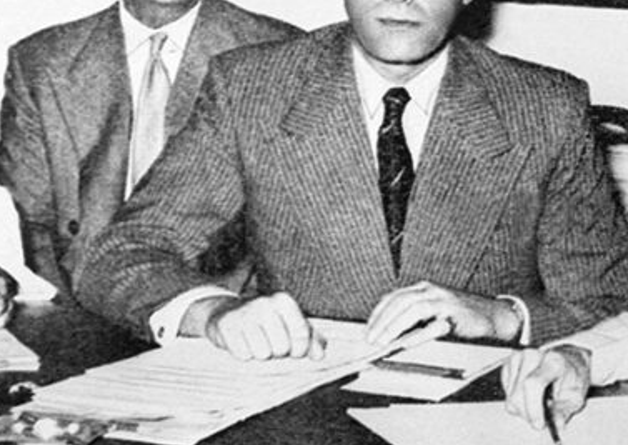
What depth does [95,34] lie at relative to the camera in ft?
8.42

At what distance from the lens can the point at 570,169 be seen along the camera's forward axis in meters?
2.00

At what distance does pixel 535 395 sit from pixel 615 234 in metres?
0.77

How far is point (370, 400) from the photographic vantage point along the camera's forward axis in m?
1.37

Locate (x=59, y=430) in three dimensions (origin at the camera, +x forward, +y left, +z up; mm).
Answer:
(1193, 230, -187)

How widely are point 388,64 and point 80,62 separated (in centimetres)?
79

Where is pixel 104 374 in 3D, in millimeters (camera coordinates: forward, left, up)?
(1426, 227, -163)

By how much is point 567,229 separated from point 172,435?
96cm

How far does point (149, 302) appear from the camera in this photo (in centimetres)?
171

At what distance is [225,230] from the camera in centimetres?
207

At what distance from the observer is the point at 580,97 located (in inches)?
79.0

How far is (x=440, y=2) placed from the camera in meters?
2.01

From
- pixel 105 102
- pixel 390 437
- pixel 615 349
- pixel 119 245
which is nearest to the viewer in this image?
pixel 390 437

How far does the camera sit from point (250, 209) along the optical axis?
2.04 metres

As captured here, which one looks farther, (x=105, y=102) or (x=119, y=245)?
(x=105, y=102)

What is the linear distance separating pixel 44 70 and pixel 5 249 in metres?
0.53

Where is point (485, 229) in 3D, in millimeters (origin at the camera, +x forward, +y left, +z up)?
(1997, -262, -10)

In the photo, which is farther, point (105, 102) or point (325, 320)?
point (105, 102)

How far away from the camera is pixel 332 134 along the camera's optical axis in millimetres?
1986

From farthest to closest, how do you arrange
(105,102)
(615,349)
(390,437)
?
1. (105,102)
2. (615,349)
3. (390,437)

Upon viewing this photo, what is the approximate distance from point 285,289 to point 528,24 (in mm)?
733

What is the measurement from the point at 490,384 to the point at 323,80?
2.37ft

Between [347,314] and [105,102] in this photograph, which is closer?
[347,314]
